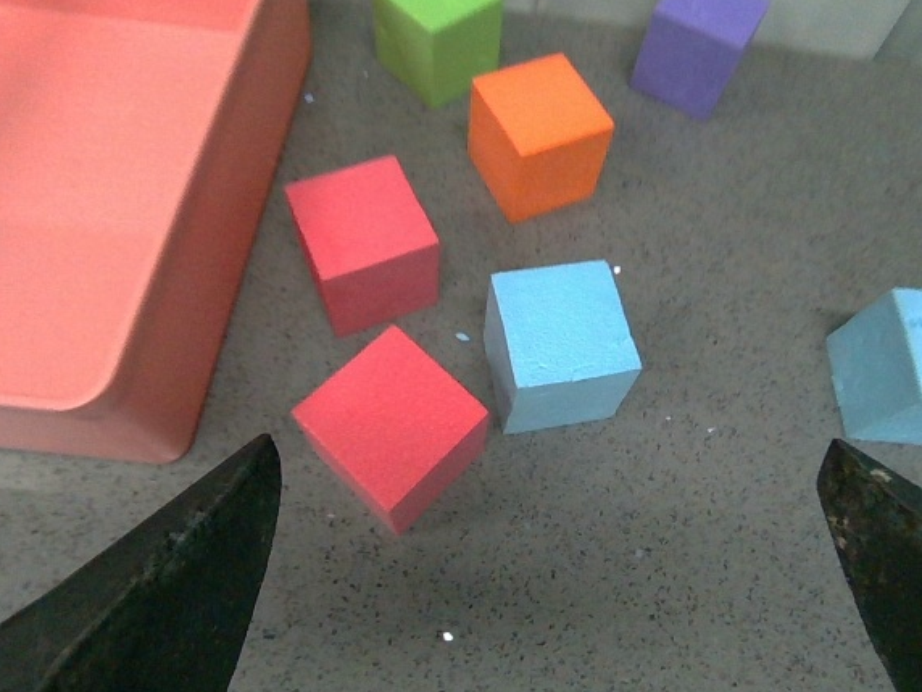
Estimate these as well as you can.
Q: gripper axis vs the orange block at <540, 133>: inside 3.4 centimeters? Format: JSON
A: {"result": true}
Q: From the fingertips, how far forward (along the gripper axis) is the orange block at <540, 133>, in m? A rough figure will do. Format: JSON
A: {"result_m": 0.28}
